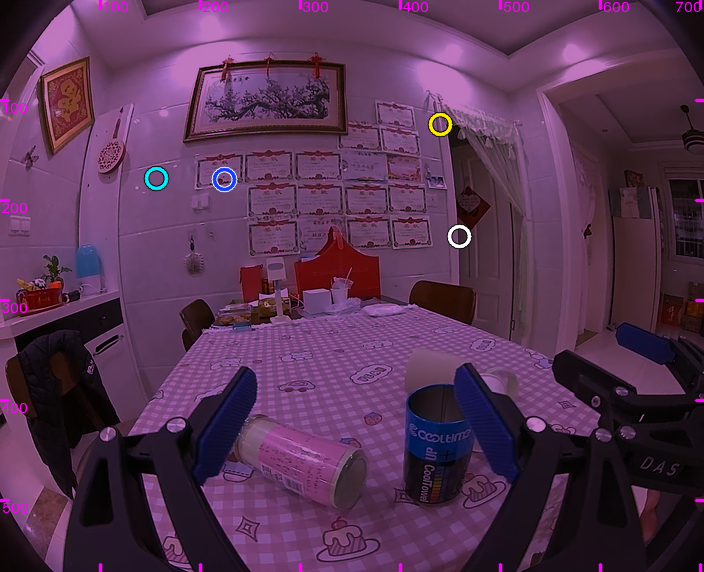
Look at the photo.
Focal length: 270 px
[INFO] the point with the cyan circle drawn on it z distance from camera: 1.12 meters.
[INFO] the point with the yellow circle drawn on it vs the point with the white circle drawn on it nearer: The point with the yellow circle drawn on it.
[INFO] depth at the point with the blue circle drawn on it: 1.26 meters.
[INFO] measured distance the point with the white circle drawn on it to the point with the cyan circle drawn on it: 2.54 meters.
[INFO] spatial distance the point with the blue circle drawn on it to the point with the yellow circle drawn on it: 1.47 meters.
